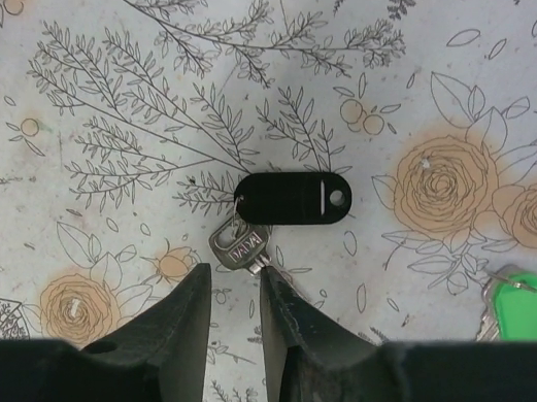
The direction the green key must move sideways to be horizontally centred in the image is left.
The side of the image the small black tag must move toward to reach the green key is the right.
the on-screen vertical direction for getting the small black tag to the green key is down
